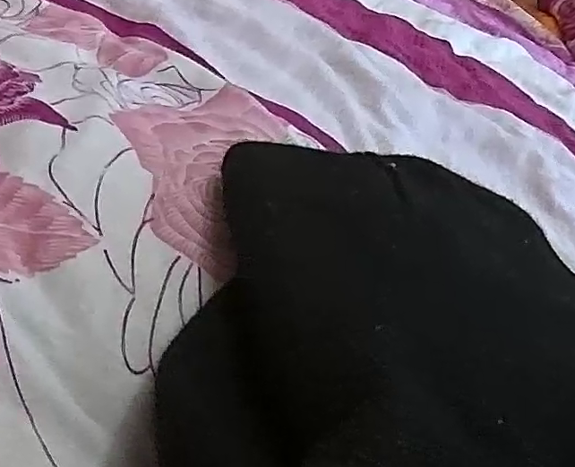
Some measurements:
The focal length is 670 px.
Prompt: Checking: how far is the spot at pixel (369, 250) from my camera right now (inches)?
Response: 7.2 inches

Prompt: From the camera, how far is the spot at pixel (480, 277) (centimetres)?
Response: 18.6 centimetres

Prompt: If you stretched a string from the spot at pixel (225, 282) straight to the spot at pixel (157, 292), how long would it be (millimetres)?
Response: 22 millimetres

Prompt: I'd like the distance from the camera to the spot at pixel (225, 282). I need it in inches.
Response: 7.2 inches

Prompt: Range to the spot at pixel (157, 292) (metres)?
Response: 0.168 metres

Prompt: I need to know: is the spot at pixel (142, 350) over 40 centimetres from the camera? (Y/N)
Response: N

